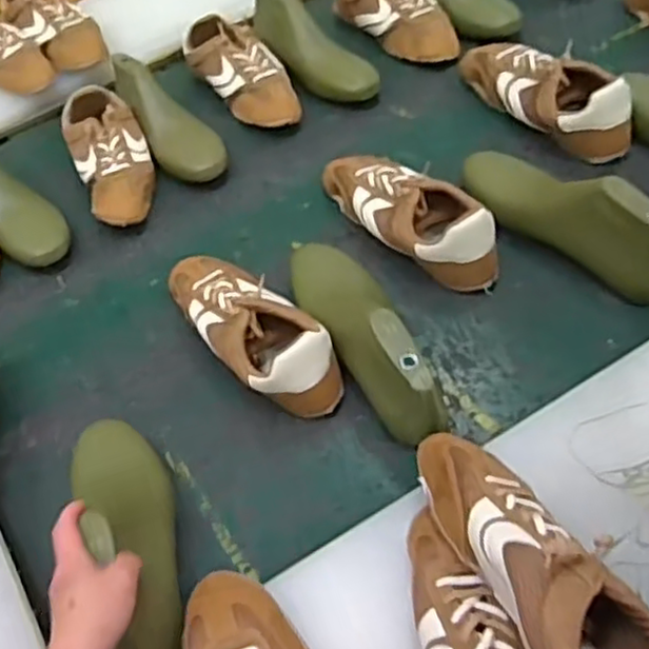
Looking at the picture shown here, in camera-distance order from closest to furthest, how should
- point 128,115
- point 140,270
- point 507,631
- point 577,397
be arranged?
1. point 507,631
2. point 577,397
3. point 140,270
4. point 128,115

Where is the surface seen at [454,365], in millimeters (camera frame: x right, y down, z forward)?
(131, 43, 762)

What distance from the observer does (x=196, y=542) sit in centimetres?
64.2

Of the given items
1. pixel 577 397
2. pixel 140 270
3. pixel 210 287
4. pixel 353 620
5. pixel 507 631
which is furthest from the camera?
pixel 140 270

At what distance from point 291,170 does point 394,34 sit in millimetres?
317

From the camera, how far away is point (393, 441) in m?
0.692

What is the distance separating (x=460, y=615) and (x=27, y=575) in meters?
0.388

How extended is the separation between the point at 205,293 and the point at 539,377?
35.3 cm

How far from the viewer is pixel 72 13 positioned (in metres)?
1.135

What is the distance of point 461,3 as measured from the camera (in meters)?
1.154

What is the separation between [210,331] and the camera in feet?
2.469

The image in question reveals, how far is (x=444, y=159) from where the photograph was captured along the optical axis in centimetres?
98.9

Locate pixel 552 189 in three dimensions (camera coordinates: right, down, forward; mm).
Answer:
(234, -139, 802)

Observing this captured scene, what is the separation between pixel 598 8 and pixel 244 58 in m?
0.548

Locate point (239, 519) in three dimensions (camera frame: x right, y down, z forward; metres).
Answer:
(-0.080, 0.184, 0.660)

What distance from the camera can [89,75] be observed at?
43.53 inches

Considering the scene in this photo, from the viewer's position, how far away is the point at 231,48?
3.529 feet

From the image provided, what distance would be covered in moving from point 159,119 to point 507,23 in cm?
51.3

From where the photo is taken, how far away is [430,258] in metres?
0.801

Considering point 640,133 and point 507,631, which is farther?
point 640,133

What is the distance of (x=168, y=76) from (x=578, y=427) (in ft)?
2.711

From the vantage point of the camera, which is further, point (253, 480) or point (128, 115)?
point (128, 115)

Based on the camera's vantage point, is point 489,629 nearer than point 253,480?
Yes
